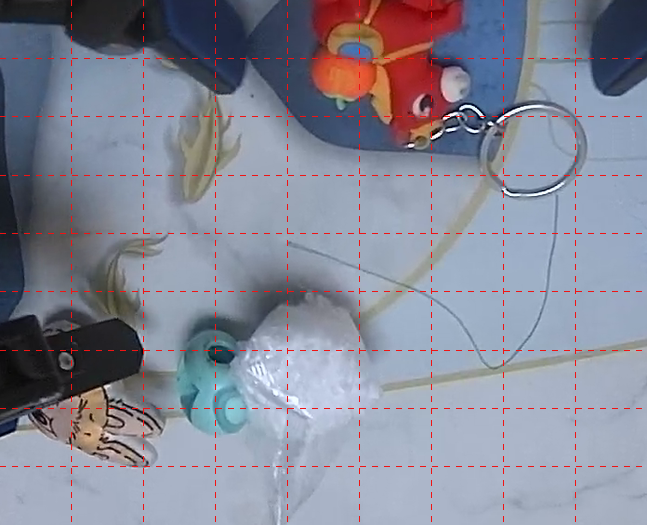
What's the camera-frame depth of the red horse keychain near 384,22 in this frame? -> Approximately 14.6 cm.
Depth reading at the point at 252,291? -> Approximately 21.9 cm.
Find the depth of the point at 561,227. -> Approximately 19.4 cm.
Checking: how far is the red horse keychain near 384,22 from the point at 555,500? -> Approximately 22.6 cm.
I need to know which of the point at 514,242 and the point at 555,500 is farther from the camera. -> The point at 555,500.
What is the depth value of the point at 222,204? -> Approximately 20.0 cm.
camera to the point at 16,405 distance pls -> Approximately 15.4 cm.
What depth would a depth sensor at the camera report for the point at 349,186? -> Approximately 19.2 cm.
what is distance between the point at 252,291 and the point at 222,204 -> Approximately 3.3 cm.
